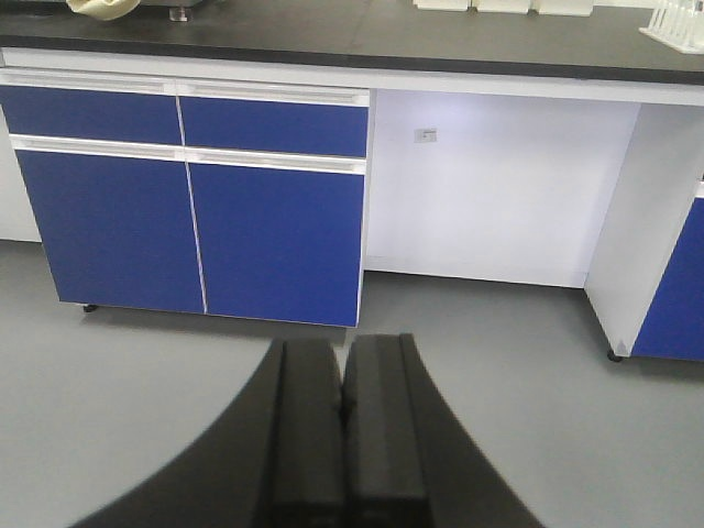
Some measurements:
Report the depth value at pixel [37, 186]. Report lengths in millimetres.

about 1237 mm

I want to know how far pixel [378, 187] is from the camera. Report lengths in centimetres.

about 152.1 cm

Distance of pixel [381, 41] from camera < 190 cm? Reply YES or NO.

YES

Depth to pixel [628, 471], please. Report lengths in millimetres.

about 1081 mm

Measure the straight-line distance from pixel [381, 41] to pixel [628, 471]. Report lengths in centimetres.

about 99.8 cm

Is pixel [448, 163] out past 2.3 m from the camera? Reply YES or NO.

NO

